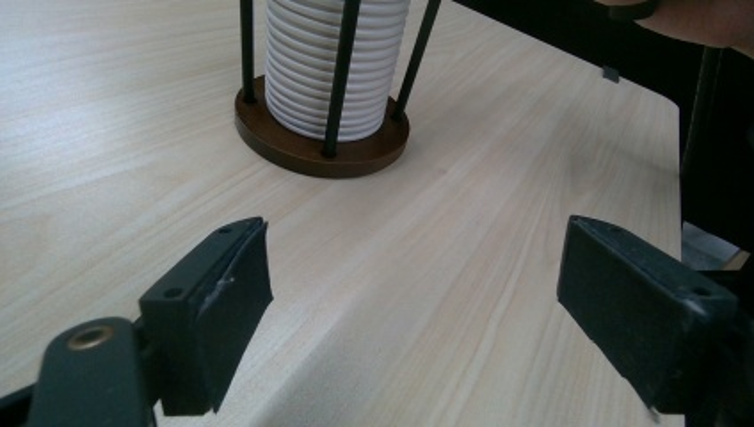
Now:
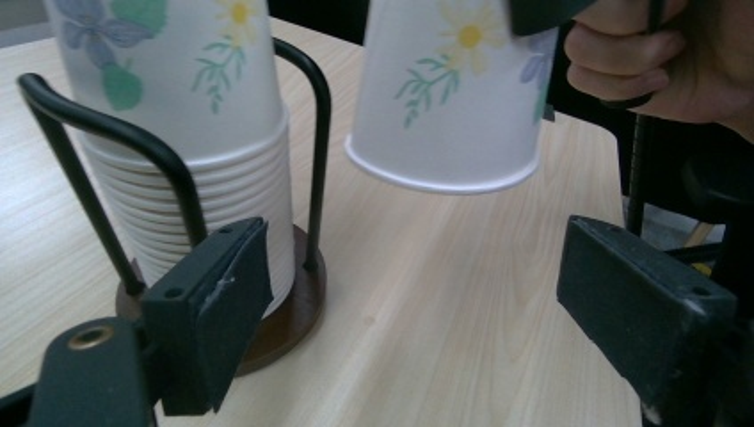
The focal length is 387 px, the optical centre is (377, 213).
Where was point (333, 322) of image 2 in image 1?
[411, 165]
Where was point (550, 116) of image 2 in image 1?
[613, 78]
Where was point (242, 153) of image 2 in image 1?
out of view
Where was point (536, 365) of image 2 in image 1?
hidden
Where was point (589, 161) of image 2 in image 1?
[649, 117]
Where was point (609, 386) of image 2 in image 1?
hidden
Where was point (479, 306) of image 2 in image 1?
[539, 186]
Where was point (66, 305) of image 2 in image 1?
[193, 104]
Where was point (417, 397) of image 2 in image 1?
[481, 227]
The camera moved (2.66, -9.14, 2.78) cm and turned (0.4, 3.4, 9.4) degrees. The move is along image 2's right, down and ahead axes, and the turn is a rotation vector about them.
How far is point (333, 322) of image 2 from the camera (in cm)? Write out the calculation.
Same point in image 1: (411, 165)
Lens distortion: small
With the camera's turn undone = (411, 165) rotated by (-0.4, -3.4, -9.4) degrees = (380, 165)
Parallax in y = 165 - 322 = -157 px
Pixels from centre = 165 - 213 = -48 px
Depth = (focal length · move down - pixels from centre · move ahead) / parallax = (387 · (-9.14) - (-48) · 2.78) / (-157) = (-3537.18 - (-133.44)) / (-157) = -3403.74 / (-157) = 21.7 cm
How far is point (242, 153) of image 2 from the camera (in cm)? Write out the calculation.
Same point in image 1: out of view, so can't triangulate
Depth ≈ 13.0 cm
